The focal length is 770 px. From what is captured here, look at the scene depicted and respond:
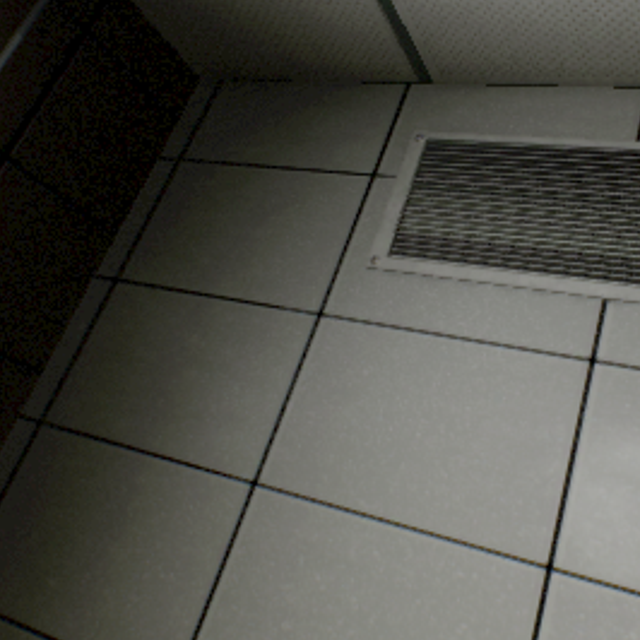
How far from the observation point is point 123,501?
2.37 metres

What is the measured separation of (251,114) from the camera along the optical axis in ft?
9.25

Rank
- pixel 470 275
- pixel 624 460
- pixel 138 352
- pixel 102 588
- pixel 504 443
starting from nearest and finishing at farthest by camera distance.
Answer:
pixel 624 460 < pixel 504 443 < pixel 470 275 < pixel 102 588 < pixel 138 352

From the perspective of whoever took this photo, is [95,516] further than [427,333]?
Yes

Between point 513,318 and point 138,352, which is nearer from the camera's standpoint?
point 513,318

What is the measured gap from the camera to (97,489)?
2.43m

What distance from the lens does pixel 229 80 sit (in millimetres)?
2955

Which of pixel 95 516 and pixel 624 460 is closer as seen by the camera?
pixel 624 460

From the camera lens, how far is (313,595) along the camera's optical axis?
1.99 metres

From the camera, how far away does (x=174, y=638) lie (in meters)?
2.13

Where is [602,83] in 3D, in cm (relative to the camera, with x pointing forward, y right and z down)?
(213, 85, -71)

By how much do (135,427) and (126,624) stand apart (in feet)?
1.71

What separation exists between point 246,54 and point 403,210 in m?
0.90

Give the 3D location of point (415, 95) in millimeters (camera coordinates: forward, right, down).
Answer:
(2502, 324, -763)

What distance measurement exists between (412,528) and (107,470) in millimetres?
962

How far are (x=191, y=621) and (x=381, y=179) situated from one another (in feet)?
4.28

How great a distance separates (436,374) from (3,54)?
1568mm

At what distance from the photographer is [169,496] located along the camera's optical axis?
7.56ft

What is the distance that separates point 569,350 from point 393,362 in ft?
1.59

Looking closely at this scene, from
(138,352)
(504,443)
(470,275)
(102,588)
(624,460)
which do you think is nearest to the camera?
(624,460)

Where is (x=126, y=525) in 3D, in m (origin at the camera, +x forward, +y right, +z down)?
(2.33, -0.49, 0.53)

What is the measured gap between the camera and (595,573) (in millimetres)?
1699

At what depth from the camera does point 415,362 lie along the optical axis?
2108 millimetres
